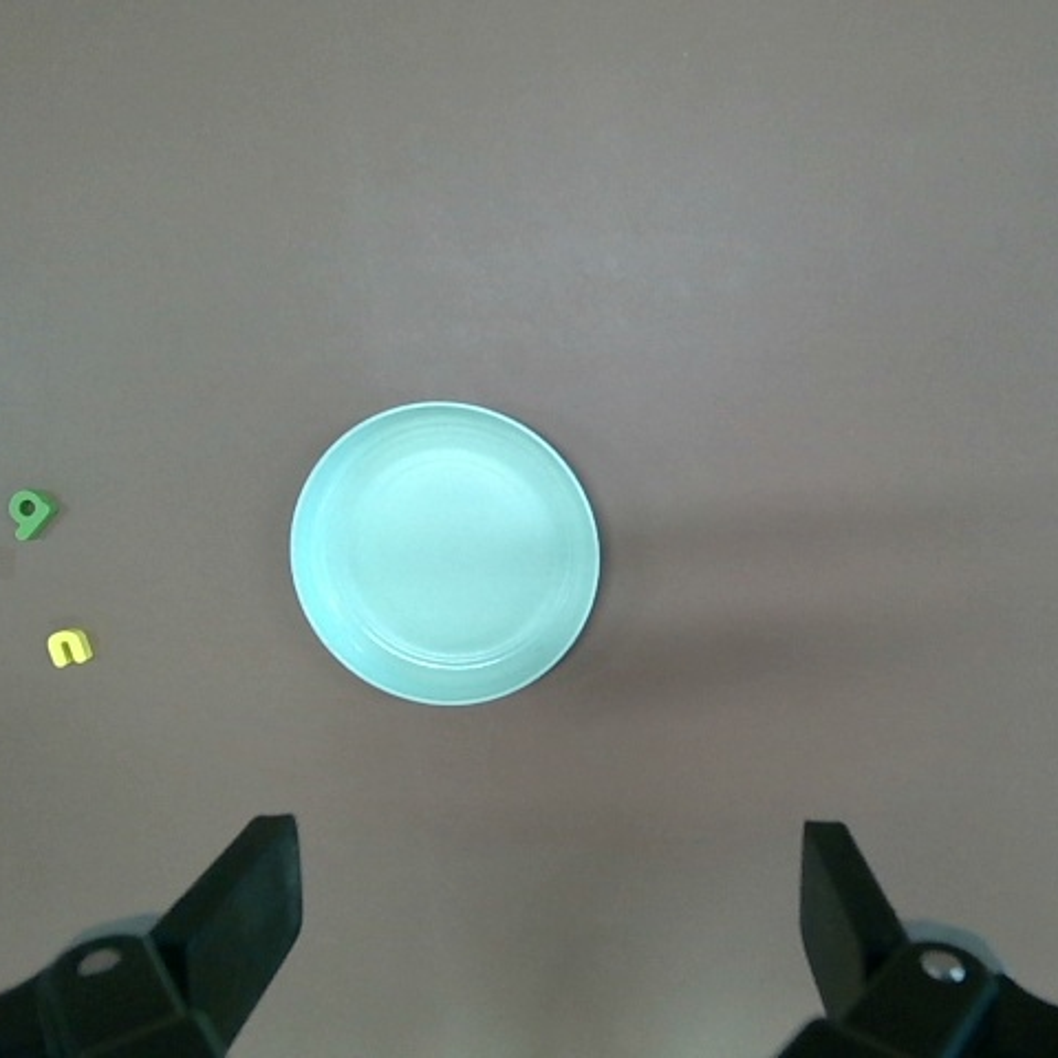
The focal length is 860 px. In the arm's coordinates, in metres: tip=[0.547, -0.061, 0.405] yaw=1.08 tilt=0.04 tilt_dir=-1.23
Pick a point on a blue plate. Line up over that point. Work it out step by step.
Blue plate: at (446, 549)
Where the gripper would land: (610, 533)
Error right in the picture ≈ -0.108 m
Error up in the picture ≈ -0.009 m
Picture right, in the arm's axes = (cos(yaw), sin(yaw)) = (cos(1.08), sin(1.08)) = (0.471, 0.882)
Picture up, in the arm's axes = (-sin(yaw), cos(yaw)) = (-0.882, 0.471)
Move = error right × picture right + error up × picture up = -0.108 × (0.471, 0.882) + (-0.009) × (-0.882, 0.471) = (-0.043, -0.099) m
New position = tip + move = (0.547, -0.061) + (-0.043, -0.099) = (0.504, -0.160) m
Distance to move = √((-0.043)² + (-0.099)²) = 0.108 m
Already lined up (within 0.02 m)? 0.108 ≥ 0.02, so no
